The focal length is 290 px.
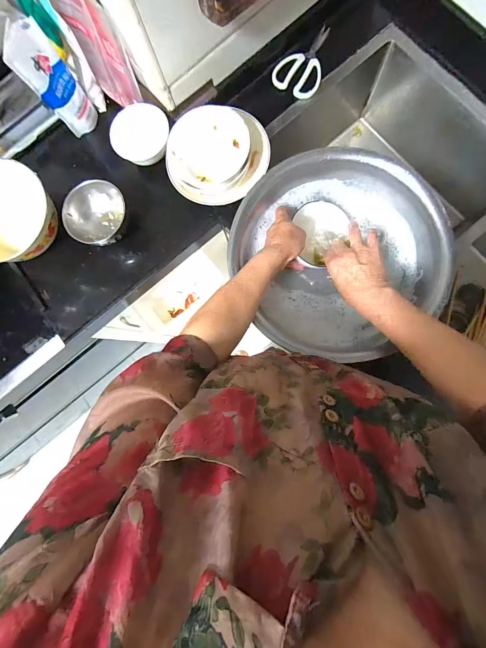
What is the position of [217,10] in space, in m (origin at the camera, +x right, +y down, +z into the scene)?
(-0.038, -0.458, 0.423)

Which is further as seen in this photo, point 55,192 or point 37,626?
point 55,192

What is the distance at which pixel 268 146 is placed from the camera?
1.823 feet

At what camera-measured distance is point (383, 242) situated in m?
0.508

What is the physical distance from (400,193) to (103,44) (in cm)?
56.8

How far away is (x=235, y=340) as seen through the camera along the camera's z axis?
38.4cm

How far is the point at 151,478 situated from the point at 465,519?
8.14 inches

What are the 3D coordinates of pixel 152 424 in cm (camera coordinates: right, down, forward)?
(-7.4, 8.2, 24.1)

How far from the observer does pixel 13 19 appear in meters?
0.459

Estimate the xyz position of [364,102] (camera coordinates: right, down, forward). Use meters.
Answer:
(0.310, -0.567, 0.746)

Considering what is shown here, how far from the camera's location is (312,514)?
190 millimetres

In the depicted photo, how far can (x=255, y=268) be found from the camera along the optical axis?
1.341ft

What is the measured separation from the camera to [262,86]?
0.601m

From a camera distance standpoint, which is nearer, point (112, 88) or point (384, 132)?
point (112, 88)

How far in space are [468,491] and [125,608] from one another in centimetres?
22.8

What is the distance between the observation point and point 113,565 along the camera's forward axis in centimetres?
15.3

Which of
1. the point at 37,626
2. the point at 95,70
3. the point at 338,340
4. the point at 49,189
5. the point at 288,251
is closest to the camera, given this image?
the point at 37,626

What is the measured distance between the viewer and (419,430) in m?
0.261

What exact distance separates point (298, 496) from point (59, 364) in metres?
0.691

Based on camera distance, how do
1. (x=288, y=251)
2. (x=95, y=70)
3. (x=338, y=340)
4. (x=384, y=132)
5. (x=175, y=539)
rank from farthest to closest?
(x=384, y=132)
(x=95, y=70)
(x=338, y=340)
(x=288, y=251)
(x=175, y=539)

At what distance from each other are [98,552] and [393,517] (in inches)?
6.91

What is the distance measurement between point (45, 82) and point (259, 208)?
0.447 meters

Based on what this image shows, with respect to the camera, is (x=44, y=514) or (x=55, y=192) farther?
(x=55, y=192)
